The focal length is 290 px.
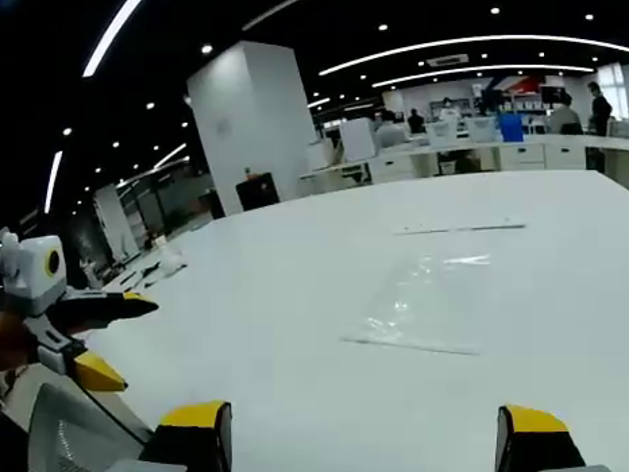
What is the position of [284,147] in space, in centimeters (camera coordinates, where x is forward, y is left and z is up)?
(284.4, 33.2, 91.3)

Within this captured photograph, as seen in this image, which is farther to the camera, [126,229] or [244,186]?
[126,229]

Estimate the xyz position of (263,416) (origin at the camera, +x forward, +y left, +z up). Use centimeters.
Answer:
(26.3, 6.3, -19.2)

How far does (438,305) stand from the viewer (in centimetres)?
34.9

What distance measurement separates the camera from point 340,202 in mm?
1124

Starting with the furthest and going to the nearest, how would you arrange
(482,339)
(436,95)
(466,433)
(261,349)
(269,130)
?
1. (436,95)
2. (269,130)
3. (261,349)
4. (482,339)
5. (466,433)

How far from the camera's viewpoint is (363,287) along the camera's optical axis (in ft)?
1.494

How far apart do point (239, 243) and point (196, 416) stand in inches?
37.78

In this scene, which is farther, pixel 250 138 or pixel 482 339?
pixel 250 138

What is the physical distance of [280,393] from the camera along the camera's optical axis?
291 millimetres

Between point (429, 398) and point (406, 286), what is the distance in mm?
215

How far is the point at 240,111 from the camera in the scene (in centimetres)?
267.9

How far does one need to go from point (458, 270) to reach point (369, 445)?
0.316m

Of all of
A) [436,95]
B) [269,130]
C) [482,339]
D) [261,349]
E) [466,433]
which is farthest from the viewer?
[436,95]

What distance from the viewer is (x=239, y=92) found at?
2.619 m

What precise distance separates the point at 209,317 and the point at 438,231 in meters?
0.516

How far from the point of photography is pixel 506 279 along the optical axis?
0.342 m

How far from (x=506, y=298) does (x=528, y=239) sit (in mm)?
204

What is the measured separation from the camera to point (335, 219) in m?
0.914

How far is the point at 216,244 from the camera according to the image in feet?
3.662

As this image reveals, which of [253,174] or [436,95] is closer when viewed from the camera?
[253,174]

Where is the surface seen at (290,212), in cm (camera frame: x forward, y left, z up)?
(122.8, 10.3, 10.2)

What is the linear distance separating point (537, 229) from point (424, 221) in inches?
10.95
